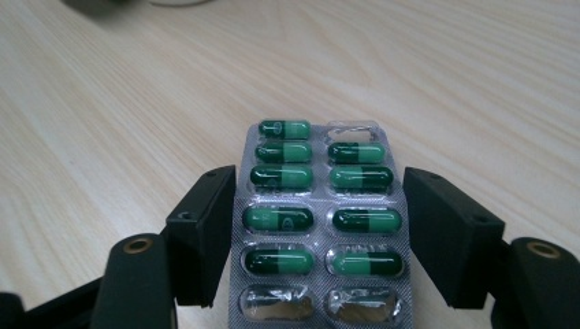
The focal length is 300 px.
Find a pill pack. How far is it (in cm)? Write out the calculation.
Position in the image: (320, 251)
Endpoints: (233, 224), (408, 224)
Apparent size = 408 - 233 = 175 px
Physical size ≈ 4.9 cm
Depth = focal length × physical size / apparent size = 300 × 4.9 / 175 = 8.4 cm
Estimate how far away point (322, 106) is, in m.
0.15
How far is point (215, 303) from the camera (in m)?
0.09
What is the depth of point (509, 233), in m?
0.11
